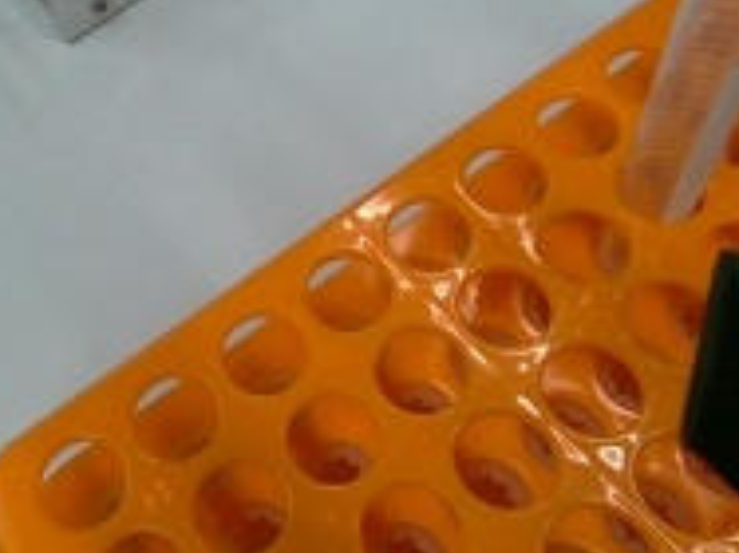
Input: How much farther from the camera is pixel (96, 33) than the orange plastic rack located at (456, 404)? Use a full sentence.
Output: In this image, pixel (96, 33) is behind the orange plastic rack located at (456, 404) by roughly 11.2 cm.
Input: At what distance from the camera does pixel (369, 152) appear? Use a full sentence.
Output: The range from the camera to pixel (369, 152) is 26.3 cm.
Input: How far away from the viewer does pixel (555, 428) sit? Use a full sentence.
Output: The camera depth at pixel (555, 428) is 17.3 cm.
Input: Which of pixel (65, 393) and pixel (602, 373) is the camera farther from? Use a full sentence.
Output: Of pixel (65, 393) and pixel (602, 373), the one farther from the camera is pixel (65, 393).
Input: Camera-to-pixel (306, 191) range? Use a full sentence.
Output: Pixel (306, 191) is at a depth of 25.6 cm.
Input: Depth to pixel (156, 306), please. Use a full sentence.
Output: The z-distance from the camera to pixel (156, 306) is 23.8 cm.
